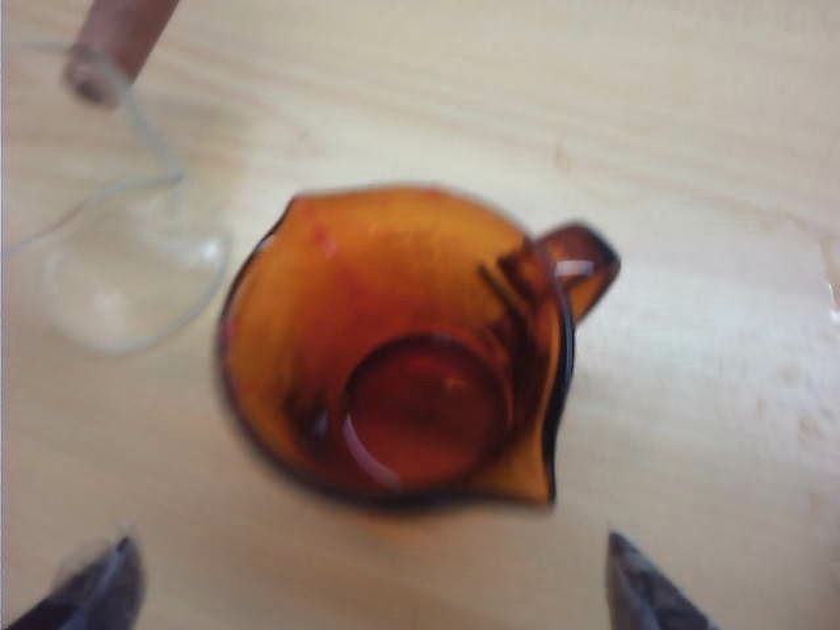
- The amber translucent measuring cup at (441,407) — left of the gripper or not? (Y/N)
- N.
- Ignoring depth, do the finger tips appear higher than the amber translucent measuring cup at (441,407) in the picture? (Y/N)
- N.
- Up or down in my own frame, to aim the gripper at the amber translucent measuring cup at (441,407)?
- Down.
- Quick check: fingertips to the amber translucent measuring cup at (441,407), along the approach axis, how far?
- Roughly 5.8 cm.
